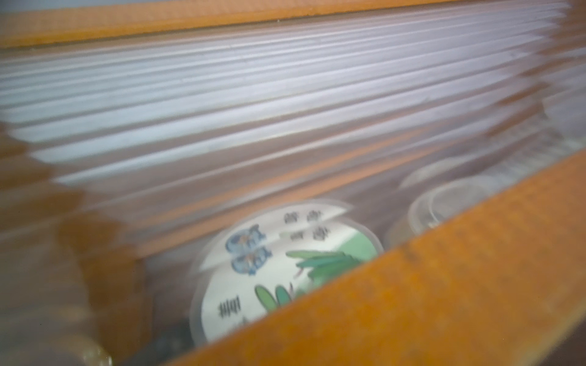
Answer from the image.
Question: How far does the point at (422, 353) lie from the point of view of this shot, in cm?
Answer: about 6.7 cm

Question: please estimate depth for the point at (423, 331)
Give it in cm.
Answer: about 7.2 cm

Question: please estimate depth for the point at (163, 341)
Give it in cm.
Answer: about 12.0 cm

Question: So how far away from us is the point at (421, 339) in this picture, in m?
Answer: about 0.070 m

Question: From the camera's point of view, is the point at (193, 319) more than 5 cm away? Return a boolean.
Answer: true

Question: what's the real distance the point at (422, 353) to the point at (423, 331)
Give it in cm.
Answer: about 0.7 cm

